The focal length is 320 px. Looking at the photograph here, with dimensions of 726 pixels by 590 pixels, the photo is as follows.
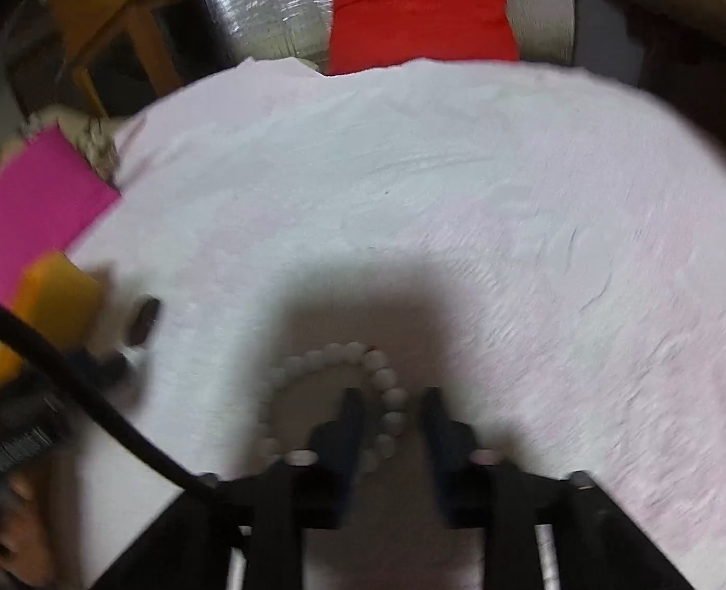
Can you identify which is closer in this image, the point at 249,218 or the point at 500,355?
the point at 500,355

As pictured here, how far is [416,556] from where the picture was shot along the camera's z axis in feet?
0.28

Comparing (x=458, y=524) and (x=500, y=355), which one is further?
(x=500, y=355)

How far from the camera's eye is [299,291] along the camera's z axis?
171 millimetres

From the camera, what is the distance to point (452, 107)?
0.911 feet

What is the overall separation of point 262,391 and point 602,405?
154 mm

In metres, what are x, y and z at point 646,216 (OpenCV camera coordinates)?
(0.191, -0.058, 0.150)

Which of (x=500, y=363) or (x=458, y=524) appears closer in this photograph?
(x=458, y=524)

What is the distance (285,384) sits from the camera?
0.464ft

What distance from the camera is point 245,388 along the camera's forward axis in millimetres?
146

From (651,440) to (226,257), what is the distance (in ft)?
0.87

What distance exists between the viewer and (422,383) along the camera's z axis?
127 millimetres

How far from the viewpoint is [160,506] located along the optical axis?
11.6 centimetres

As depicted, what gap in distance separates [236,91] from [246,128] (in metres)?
0.14

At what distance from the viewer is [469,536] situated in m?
0.09

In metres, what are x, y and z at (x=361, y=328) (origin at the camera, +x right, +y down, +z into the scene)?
(-0.001, 0.016, 0.149)

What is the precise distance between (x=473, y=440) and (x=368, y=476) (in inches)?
1.93
